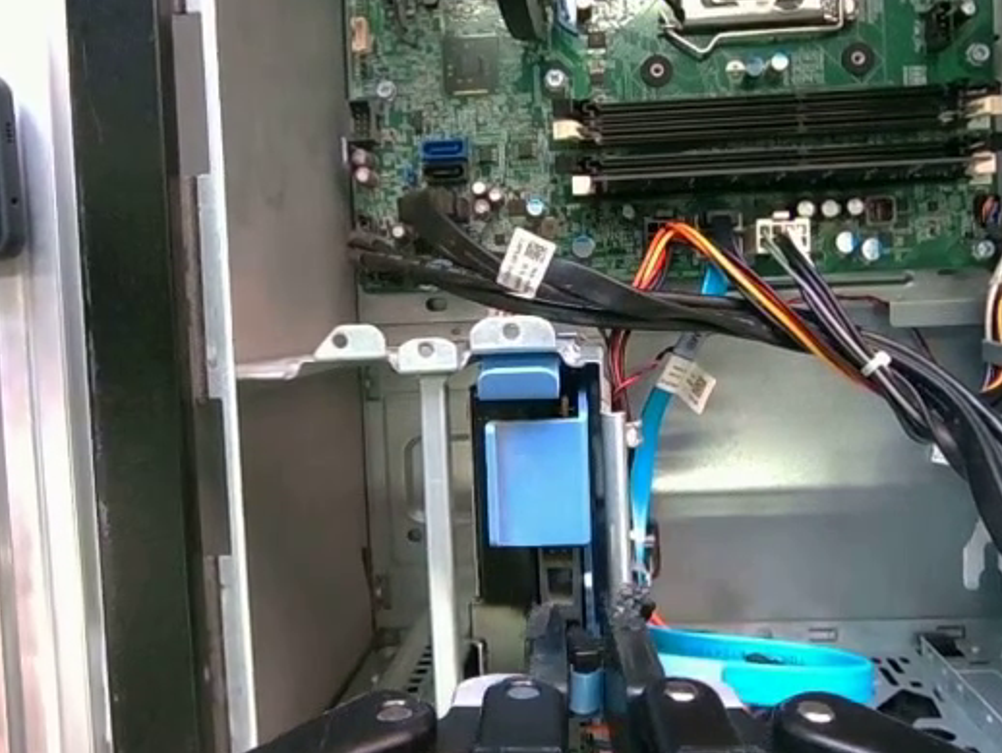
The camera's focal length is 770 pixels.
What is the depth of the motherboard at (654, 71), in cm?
29.2
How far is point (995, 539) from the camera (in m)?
0.197
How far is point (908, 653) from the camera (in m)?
0.299
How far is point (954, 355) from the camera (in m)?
0.297
